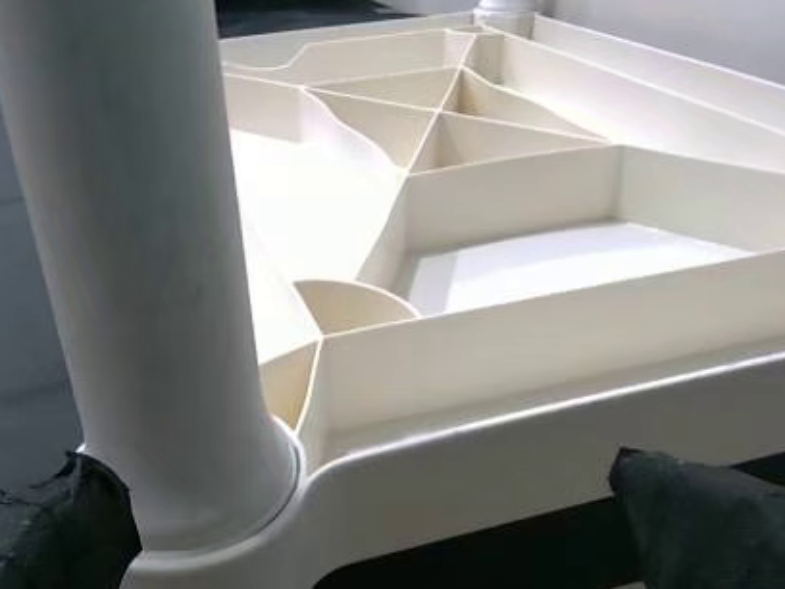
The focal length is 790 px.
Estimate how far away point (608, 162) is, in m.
0.350
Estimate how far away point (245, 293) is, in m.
0.159
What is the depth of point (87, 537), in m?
0.089
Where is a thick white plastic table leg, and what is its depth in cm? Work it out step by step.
Pixel: (179, 401)
Endpoints: (40, 261), (237, 214)
Size in the image = sqrt((237 - 40)^2 + (261 - 214)^2) = 203 px
Actual size: about 3.7 cm
Distance = focal length * actual size / size in the image = 790 * 3.7 / 203 = 14.4 cm
